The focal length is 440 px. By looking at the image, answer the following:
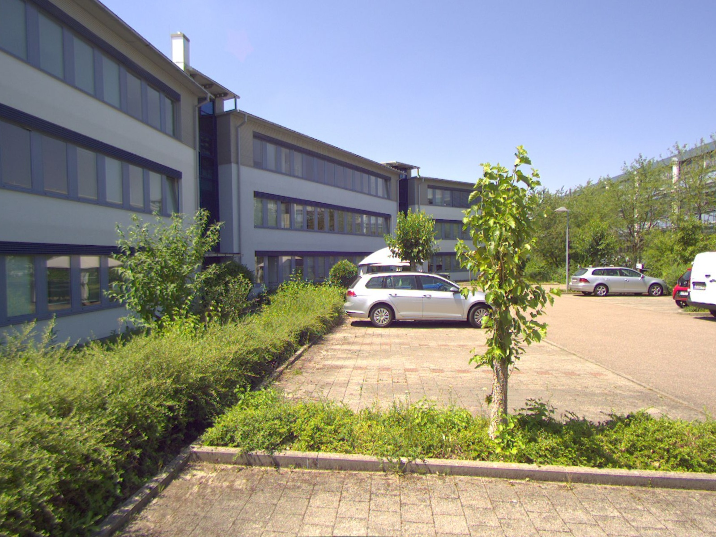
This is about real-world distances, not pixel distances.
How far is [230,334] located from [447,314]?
7719 mm

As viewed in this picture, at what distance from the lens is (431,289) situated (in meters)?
11.9

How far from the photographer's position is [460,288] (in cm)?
348

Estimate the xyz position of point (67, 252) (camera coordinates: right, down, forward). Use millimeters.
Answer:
(-8600, -453, 12896)

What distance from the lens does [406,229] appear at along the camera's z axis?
14.3 m

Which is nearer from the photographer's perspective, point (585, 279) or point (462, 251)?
point (462, 251)

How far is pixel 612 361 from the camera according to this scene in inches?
282

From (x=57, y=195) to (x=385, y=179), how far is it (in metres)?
29.7

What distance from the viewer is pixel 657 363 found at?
7102mm

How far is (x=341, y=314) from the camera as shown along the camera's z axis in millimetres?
13632

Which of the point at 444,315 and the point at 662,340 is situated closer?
the point at 662,340

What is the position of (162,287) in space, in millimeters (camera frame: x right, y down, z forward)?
(-3291, 309, 7360)

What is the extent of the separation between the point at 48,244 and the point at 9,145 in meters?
2.57

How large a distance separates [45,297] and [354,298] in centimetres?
888

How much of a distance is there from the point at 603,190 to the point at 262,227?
91.8 ft

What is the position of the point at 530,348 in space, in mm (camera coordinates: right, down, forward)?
(3235, 1446, 8327)

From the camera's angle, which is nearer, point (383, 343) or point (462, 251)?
point (462, 251)

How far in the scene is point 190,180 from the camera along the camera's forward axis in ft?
65.7

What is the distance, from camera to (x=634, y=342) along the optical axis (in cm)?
885

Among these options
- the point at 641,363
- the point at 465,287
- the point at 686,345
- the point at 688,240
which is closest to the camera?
the point at 465,287

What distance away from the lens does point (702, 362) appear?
7.07 m

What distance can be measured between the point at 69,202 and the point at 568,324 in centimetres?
1427

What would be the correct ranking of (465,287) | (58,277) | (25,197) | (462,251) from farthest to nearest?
(58,277), (25,197), (462,251), (465,287)
